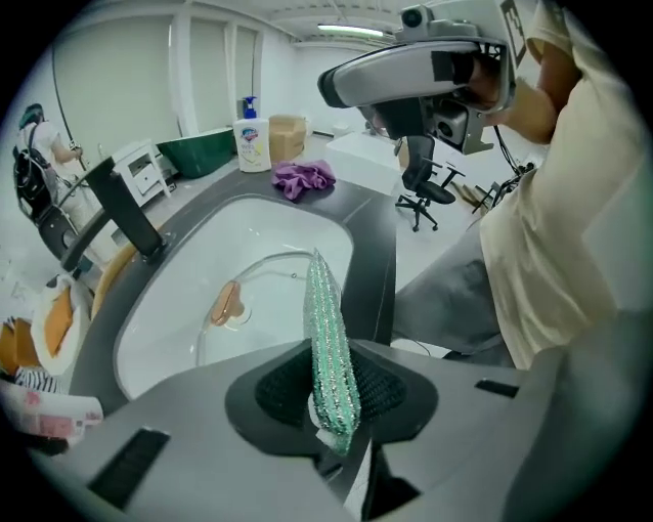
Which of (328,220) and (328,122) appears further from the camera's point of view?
(328,122)

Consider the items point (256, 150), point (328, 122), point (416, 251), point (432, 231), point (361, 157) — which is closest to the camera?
point (256, 150)

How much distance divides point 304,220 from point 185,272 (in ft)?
0.817

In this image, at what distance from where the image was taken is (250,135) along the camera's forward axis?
30.0 centimetres

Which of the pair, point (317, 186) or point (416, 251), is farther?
point (416, 251)

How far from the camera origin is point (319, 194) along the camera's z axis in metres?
0.360

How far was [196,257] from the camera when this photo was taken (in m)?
0.231

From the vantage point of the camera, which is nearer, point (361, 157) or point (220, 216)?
point (220, 216)

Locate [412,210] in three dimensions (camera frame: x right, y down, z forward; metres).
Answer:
(1.182, -0.697, 1.900)

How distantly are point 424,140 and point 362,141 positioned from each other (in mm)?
757

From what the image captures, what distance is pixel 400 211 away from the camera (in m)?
1.825

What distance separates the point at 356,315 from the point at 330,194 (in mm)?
293

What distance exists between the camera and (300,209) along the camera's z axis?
0.324m

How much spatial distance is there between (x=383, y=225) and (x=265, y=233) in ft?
0.848

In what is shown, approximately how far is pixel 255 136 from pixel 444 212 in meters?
2.800

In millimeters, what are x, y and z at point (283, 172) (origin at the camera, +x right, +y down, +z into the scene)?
(-110, -224, 352)

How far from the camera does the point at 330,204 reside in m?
0.344

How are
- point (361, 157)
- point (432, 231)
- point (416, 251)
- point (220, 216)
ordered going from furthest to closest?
point (432, 231) → point (416, 251) → point (361, 157) → point (220, 216)

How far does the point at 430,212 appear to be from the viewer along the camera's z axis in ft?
6.498

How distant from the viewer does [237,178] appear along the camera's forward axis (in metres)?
0.365

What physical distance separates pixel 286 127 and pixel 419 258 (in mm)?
2674

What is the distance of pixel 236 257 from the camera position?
28.1 cm

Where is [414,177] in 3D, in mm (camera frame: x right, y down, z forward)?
(962, -923, 1450)
